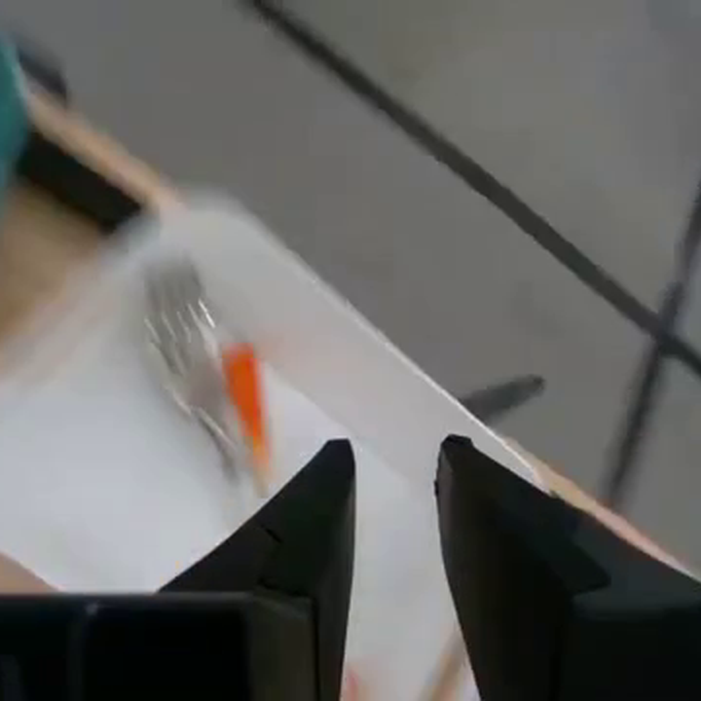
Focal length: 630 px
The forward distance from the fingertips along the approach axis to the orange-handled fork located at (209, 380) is 16.1 centimeters.
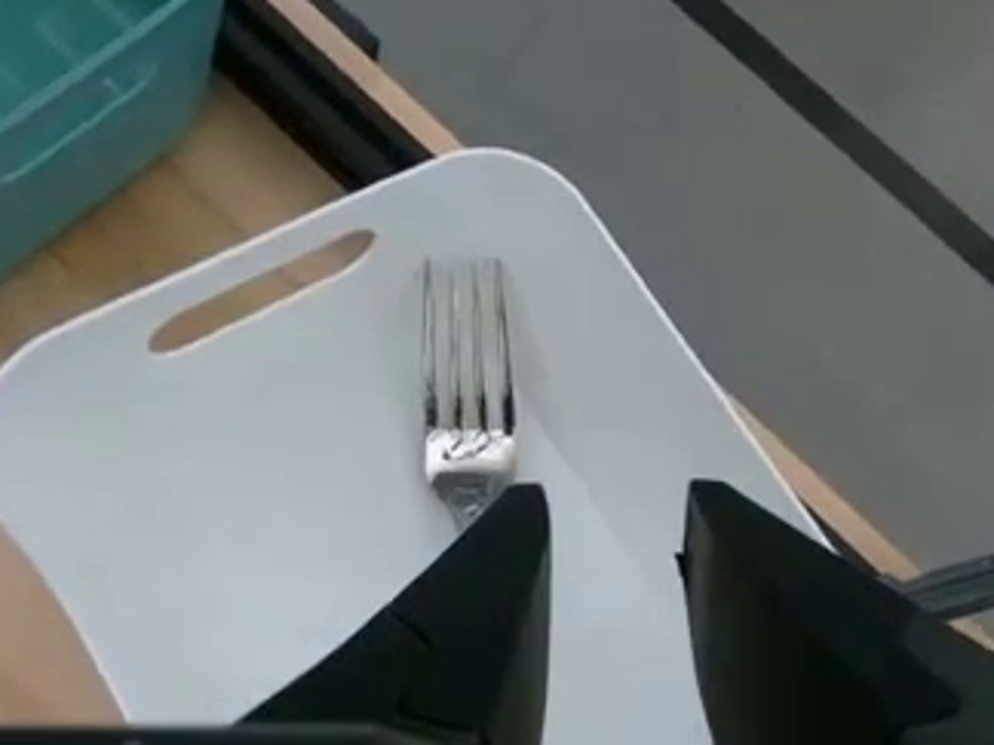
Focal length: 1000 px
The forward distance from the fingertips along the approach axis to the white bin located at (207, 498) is 12.9 centimeters.
